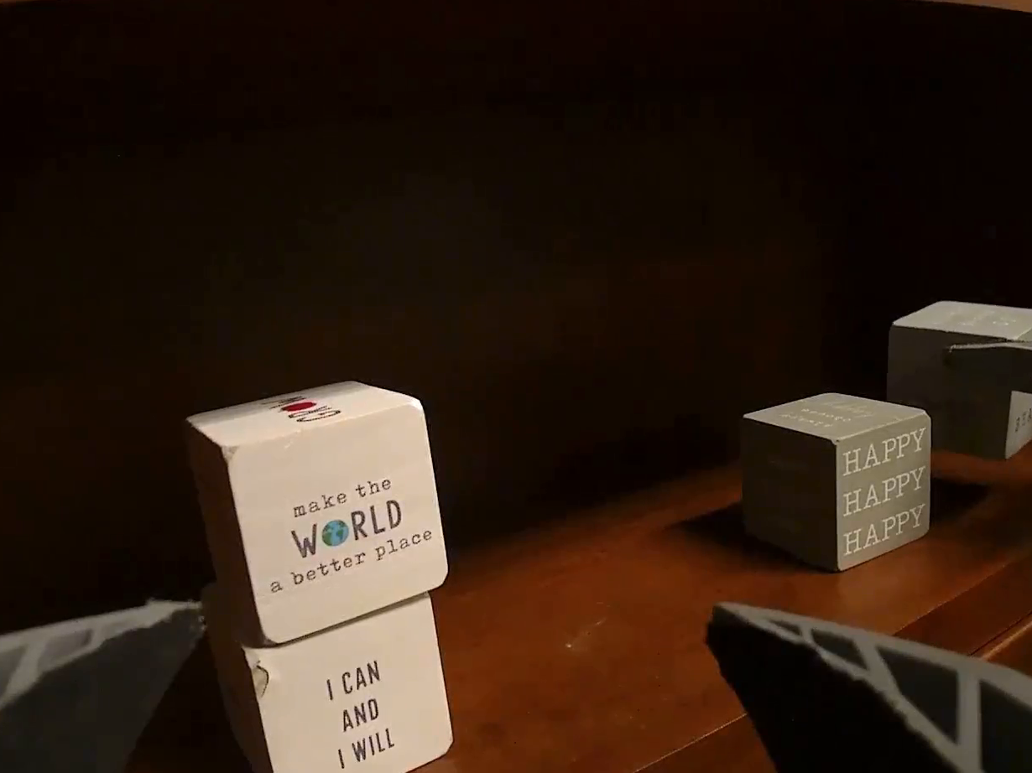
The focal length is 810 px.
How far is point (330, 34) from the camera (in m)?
0.291
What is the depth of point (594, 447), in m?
0.637
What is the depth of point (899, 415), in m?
0.442
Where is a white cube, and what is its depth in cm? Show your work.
Position in the image: (313, 478)
Edges: (207, 535), (436, 485)
Apparent span = √((436 − 207)² + (535 − 485)²) = 234 px
True span ≈ 8.6 cm
Depth = focal length × true span ÷ apparent span = 810 × 8.6 ÷ 234 = 29.8 cm
